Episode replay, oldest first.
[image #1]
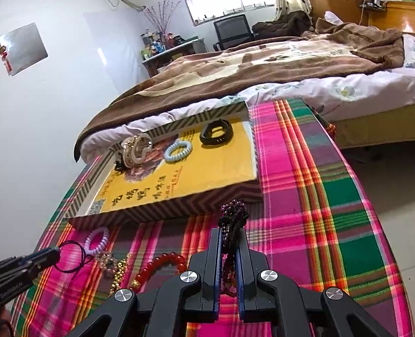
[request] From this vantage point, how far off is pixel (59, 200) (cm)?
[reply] Around 126.7 cm.
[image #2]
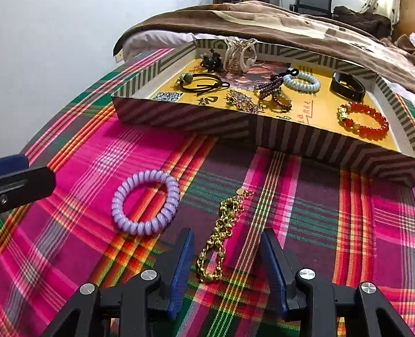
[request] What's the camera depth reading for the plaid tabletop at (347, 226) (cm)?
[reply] Around 12.0 cm.
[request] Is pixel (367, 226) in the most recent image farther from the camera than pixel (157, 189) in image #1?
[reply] No.
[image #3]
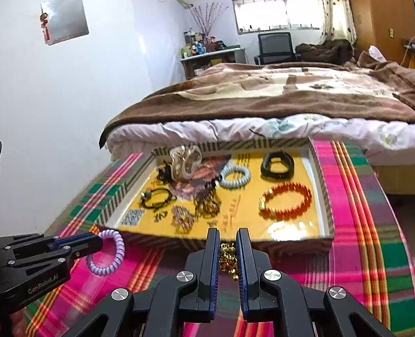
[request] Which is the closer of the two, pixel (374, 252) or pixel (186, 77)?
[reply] Pixel (374, 252).
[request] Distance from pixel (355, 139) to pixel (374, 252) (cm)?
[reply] Around 46.0 cm.
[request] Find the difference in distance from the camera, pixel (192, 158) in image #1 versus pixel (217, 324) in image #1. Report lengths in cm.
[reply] Around 20.6 cm.
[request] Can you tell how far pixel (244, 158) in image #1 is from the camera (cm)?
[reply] Around 29.6 cm.
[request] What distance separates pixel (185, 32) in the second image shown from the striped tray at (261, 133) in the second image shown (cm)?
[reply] Around 69.3 cm.
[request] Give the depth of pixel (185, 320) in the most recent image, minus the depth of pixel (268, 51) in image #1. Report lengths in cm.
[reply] -112.4 cm.
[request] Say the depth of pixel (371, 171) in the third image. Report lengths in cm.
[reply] Around 28.1 cm.
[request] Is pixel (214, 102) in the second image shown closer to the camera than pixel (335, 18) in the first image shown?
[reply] Yes.
